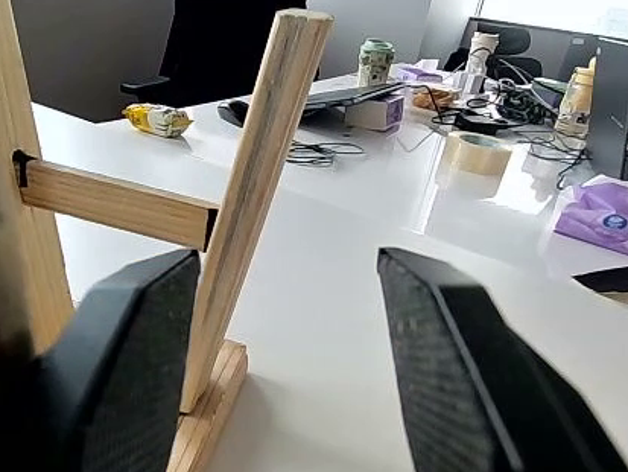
the spot at (418, 398) z distance from camera = 3.0 inches.
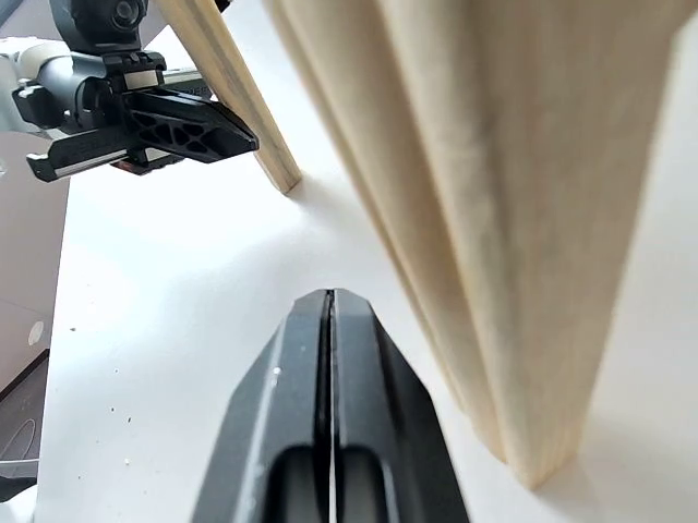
the spot at (154, 145) z distance from camera = 8.0 inches.
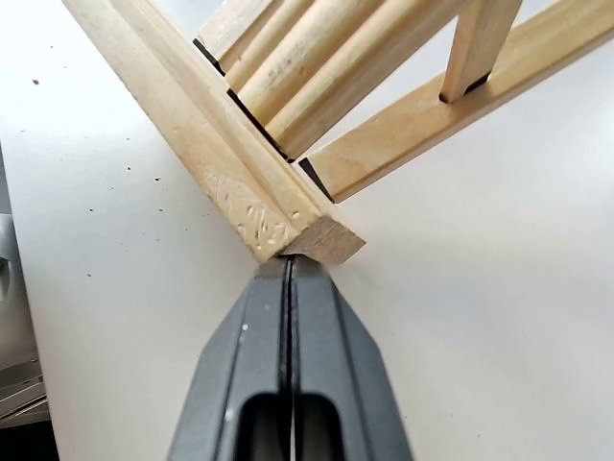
the spot at (246, 42) z distance from camera = 4.4 inches.
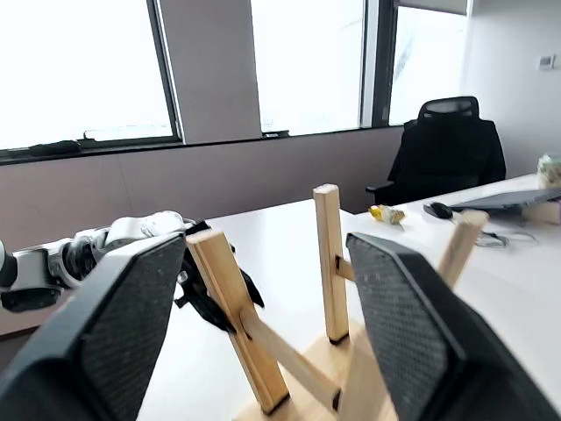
the spot at (69, 302) z distance from camera = 2.4 inches.
